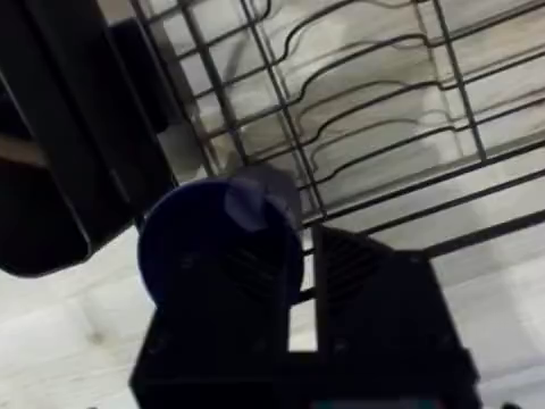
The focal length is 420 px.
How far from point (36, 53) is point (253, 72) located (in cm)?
13.1

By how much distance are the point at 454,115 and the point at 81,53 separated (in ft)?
0.748

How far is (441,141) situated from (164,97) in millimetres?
186

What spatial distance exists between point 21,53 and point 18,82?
15 millimetres

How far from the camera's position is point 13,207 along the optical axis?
0.213m

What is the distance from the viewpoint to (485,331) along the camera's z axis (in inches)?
12.31

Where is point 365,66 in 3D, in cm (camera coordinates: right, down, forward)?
(6.1, -9.2, 27.1)

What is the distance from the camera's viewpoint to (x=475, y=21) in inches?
10.00

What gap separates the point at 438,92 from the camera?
0.886ft

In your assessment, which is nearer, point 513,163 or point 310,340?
point 513,163

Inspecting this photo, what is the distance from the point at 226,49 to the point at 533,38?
0.197 metres

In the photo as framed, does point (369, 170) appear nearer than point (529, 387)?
Yes

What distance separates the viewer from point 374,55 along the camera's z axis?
0.268m

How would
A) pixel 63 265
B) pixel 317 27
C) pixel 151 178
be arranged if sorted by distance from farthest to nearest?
pixel 317 27, pixel 151 178, pixel 63 265

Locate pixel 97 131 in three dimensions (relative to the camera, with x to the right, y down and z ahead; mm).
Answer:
(-86, -36, 209)

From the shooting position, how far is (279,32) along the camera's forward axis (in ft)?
0.890

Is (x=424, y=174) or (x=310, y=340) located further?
(x=310, y=340)

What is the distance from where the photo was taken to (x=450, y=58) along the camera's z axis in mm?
263

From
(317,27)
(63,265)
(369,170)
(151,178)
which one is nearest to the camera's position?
(63,265)

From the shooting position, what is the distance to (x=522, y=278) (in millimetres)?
299

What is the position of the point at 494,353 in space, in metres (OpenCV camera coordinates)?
(0.173, 0.117, 0.317)

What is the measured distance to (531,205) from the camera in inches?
11.15
